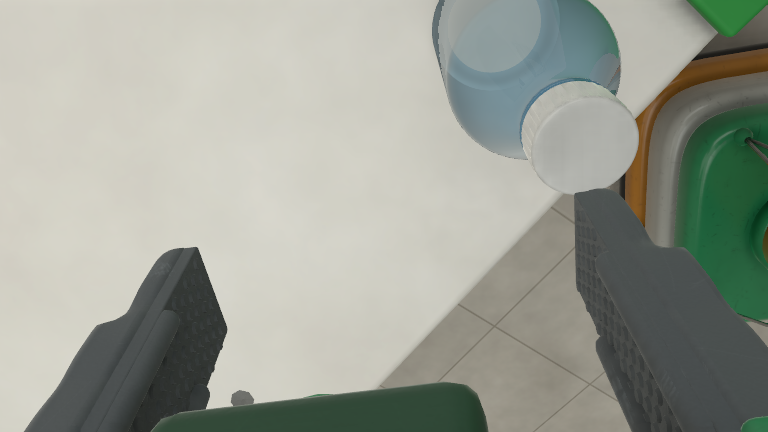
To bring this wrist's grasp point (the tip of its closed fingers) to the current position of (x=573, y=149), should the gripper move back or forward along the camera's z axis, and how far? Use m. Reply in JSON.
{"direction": "forward", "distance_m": 0.021}

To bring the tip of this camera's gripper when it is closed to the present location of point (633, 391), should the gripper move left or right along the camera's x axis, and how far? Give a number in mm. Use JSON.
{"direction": "right", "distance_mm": 48}

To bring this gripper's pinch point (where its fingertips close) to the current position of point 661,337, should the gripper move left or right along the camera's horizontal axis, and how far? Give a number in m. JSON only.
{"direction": "right", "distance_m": 0.044}

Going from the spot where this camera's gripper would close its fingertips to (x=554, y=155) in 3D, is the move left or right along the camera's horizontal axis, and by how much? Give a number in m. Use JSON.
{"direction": "right", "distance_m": 0.049}

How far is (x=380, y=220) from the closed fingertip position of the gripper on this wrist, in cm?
23.9

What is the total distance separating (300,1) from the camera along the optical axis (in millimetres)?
332

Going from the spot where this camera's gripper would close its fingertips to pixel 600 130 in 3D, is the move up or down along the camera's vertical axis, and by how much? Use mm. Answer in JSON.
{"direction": "up", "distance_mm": 38}

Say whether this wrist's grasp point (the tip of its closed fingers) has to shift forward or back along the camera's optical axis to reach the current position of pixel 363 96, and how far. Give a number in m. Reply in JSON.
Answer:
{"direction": "forward", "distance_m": 0.199}

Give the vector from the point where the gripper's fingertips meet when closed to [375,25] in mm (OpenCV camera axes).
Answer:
(-6, -119, 180)

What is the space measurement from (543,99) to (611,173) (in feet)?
0.100

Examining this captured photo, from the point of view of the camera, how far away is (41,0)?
333 millimetres

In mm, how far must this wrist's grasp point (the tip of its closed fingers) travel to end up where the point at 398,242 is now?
247

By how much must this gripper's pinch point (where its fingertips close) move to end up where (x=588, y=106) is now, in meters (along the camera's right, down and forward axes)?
(0.057, -0.044, 0.015)

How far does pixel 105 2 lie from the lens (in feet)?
1.092

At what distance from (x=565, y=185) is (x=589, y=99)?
27mm

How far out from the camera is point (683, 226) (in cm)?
104.8

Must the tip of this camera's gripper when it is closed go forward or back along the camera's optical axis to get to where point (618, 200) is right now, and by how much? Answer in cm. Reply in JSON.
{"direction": "back", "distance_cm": 1.9}

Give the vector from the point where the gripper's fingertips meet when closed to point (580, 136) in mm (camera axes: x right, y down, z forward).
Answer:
(56, -36, 19)

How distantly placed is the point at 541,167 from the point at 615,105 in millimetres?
27

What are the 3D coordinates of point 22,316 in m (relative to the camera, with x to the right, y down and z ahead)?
(-0.262, 0.073, 0.438)
